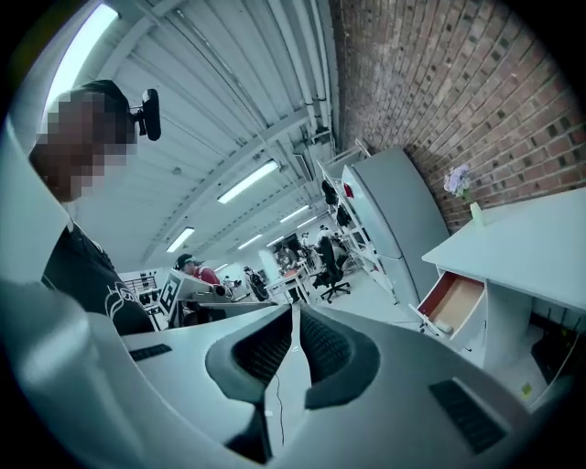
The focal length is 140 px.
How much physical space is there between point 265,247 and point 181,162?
308.9cm

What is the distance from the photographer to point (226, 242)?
173.57 inches

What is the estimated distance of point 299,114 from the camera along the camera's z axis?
1770 mm

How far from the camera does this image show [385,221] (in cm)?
98.4

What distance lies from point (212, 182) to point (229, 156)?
549mm

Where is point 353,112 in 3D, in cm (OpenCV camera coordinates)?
(74.5, -157.3, 133.6)

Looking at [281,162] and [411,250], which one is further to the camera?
[281,162]

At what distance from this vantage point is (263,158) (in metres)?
2.471

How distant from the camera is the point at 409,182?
938 mm

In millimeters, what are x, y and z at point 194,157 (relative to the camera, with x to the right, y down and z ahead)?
(-1559, -1213, 1690)

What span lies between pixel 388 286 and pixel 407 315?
1.363 ft

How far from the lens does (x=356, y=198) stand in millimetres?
1244

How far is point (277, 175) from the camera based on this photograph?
3.231 m

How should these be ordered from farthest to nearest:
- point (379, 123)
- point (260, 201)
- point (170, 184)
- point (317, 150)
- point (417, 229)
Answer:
1. point (260, 201)
2. point (317, 150)
3. point (170, 184)
4. point (379, 123)
5. point (417, 229)

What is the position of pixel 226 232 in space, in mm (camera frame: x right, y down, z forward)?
(-2249, -106, 4246)

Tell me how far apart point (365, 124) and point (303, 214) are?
295.9cm

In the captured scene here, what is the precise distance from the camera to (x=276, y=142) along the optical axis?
2256 millimetres

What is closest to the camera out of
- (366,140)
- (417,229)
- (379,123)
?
(417,229)

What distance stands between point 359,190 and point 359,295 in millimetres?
1930

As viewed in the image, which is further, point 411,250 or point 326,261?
point 326,261

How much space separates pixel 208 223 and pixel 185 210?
126.5 cm

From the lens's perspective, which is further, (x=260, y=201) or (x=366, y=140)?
(x=260, y=201)

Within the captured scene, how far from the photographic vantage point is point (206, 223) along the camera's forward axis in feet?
11.391
